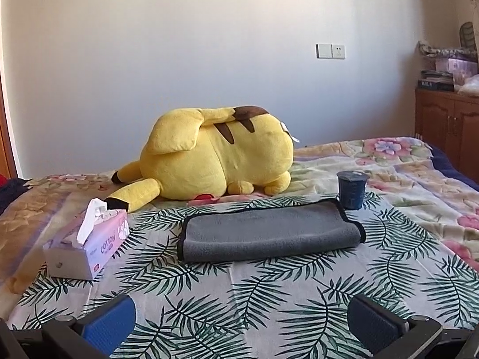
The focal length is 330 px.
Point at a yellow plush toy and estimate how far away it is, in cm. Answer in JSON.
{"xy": [218, 157], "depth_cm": 77.6}
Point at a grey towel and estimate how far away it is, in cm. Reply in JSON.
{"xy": [269, 235], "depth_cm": 52.6}
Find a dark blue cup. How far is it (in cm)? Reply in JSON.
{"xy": [351, 190], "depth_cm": 62.7}
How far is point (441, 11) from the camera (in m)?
1.53
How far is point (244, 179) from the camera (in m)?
0.80
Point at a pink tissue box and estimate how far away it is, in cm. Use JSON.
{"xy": [87, 244], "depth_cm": 44.0}
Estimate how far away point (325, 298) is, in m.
0.39
